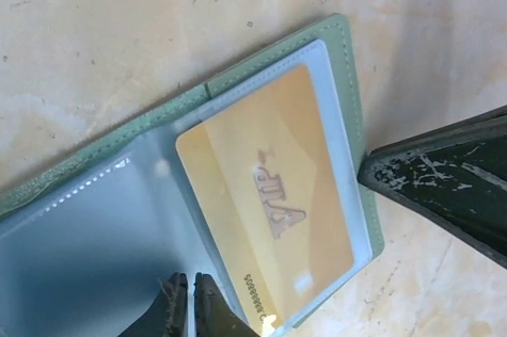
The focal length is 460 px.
Is the gold credit card at (253, 154) at a distance of less than 2 cm from the tips of the gripper fingers? -> No.
